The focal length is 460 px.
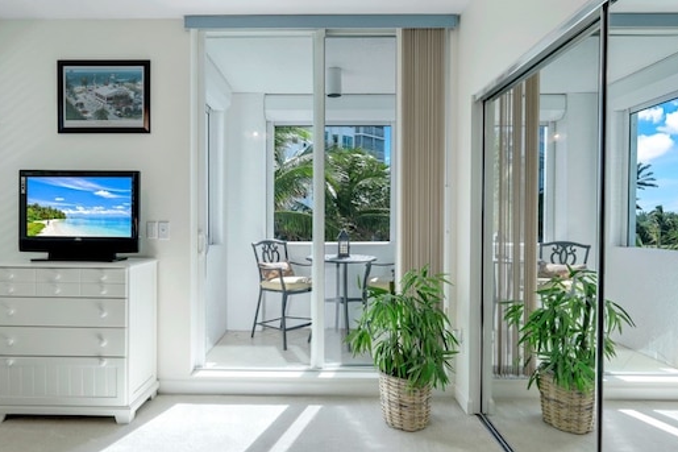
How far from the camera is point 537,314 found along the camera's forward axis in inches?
84.4

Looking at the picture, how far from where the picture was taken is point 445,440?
255 cm

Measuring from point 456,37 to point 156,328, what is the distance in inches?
112

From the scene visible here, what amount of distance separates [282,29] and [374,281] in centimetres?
191

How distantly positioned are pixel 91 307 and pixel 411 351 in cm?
190

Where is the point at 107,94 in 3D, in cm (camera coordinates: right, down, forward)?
(-160, -91, 309)

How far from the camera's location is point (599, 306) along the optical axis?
169 cm

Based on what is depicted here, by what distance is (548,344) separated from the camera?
2.04 m

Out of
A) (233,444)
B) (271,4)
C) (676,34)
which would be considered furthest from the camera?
(271,4)

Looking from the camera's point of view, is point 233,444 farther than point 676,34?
Yes

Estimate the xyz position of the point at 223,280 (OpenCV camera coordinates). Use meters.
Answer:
(-0.88, 0.41, 3.41)

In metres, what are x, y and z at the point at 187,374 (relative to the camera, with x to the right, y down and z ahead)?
(-1.06, 1.04, 3.12)

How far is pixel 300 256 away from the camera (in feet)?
10.9

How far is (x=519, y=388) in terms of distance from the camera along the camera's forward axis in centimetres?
237

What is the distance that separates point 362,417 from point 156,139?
2.29 meters

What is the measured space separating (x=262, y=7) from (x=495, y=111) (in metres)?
1.61

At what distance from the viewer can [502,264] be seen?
8.54 ft

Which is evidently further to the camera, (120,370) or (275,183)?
(275,183)

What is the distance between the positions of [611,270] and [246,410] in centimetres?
222

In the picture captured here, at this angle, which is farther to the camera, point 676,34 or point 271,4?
point 271,4

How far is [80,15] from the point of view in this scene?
303cm

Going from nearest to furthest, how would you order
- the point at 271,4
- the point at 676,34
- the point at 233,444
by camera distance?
the point at 676,34
the point at 233,444
the point at 271,4

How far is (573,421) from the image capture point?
73.6 inches
